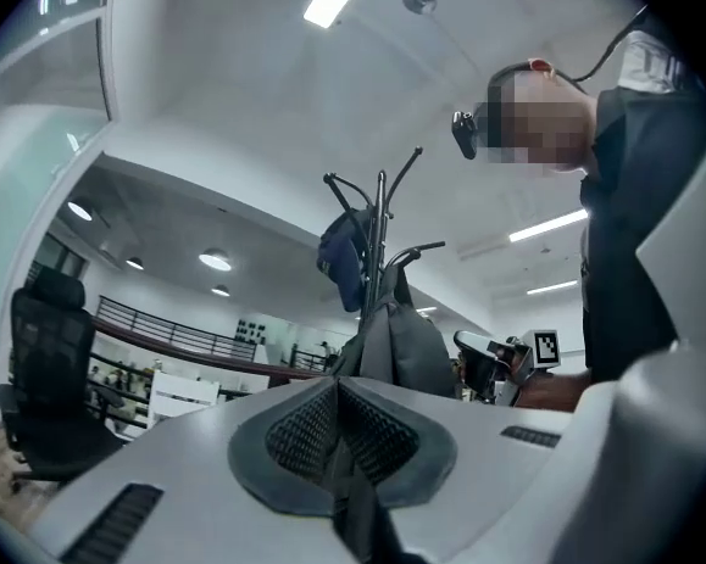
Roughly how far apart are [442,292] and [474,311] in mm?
1917

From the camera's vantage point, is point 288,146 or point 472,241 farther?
point 472,241

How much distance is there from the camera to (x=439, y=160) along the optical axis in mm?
2254

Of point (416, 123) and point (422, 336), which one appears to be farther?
point (416, 123)

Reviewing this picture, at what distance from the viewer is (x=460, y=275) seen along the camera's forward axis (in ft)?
12.878

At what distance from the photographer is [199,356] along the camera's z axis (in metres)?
0.893

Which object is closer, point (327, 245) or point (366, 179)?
point (327, 245)

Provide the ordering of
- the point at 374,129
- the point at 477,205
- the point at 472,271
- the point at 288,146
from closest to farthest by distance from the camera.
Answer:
the point at 288,146, the point at 374,129, the point at 477,205, the point at 472,271

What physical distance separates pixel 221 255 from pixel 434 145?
3.467m

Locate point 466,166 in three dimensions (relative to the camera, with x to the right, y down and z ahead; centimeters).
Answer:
(166.9, -168.1, 223.5)

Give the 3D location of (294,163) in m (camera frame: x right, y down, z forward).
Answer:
(-0.613, -1.293, 1.743)

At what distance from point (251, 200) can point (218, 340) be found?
6.226 metres

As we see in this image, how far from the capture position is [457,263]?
3923mm

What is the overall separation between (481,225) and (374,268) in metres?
3.795

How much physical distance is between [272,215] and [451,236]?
11.219 ft

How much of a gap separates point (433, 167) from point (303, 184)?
1.905 meters

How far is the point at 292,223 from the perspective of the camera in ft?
5.073

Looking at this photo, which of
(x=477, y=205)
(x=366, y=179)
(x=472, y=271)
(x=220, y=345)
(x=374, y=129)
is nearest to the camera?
(x=374, y=129)

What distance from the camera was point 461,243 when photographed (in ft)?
11.926

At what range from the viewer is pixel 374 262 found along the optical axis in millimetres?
423

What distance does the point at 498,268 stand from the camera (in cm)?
405.2

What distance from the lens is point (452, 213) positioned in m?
3.030

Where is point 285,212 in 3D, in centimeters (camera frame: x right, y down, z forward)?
(-60.0, -63.7, 154.7)
